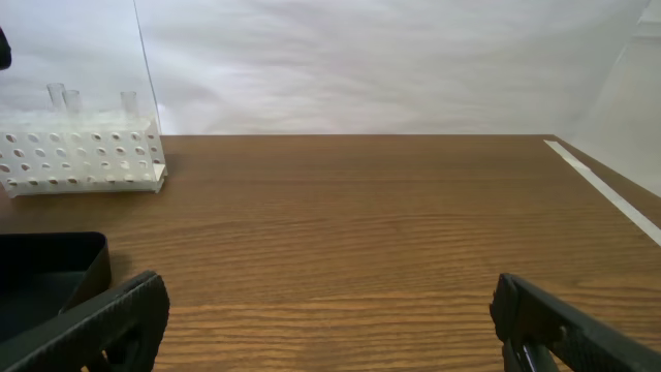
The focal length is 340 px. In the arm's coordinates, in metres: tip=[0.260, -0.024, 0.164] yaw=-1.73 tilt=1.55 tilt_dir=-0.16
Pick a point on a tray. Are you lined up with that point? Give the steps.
Tray: pixel (46, 264)
Going straight down, the gripper lands: below the picture
Offset right in the picture ≈ -0.263 m
Offset up in the picture ≈ 0.165 m
Picture right, in the arm's axes = (cos(yaw), sin(yaw)) = (cos(-1.73), sin(-1.73)) = (-0.159, -0.987)
Picture up, in the arm's axes = (-sin(yaw), cos(yaw)) = (0.987, -0.159)
Move = offset right × picture right + offset up × picture up = -0.263 × (-0.159, -0.987) + 0.165 × (0.987, -0.159) = (0.205, 0.233) m
New position = tip + move = (0.260, -0.024) + (0.205, 0.233) = (0.465, 0.209) m
Length of the move = √(0.205² + 0.233²) = 0.310 m
Lined up (within 0.02 m)? 0.310 ≥ 0.02, so no
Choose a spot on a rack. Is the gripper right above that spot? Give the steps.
Rack: pixel (83, 157)
Going straight down, the gripper lands: below the picture
Offset right in the picture ≈ -0.299 m
Offset up in the picture ≈ 0.295 m
Picture right, in the arm's axes = (cos(yaw), sin(yaw)) = (cos(-1.73), sin(-1.73)) = (-0.159, -0.987)
Picture up, in the arm's axes = (-sin(yaw), cos(yaw)) = (0.987, -0.159)
Move = offset right × picture right + offset up × picture up = -0.299 × (-0.159, -0.987) + 0.295 × (0.987, -0.159) = (0.339, 0.248) m
New position = tip + move = (0.260, -0.024) + (0.339, 0.248) = (0.599, 0.224) m
Length of the move = √(0.339² + 0.248²) = 0.420 m
Lined up (within 0.02 m)? 0.420 ≥ 0.02, so no
